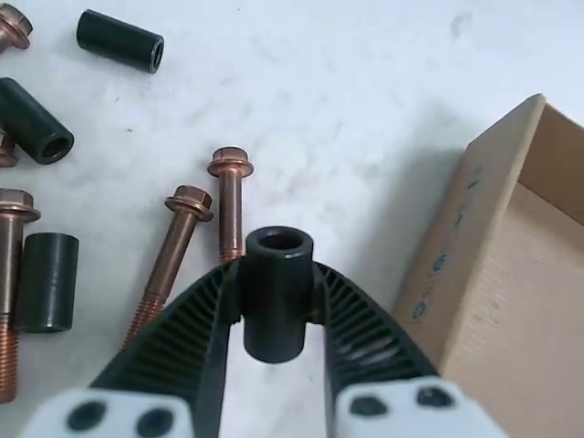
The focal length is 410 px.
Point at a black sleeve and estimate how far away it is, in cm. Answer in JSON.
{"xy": [276, 297], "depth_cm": 12.0}
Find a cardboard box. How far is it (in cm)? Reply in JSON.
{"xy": [511, 273], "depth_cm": 22.1}
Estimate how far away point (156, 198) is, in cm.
19.0
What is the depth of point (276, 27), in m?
0.244
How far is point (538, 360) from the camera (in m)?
0.207
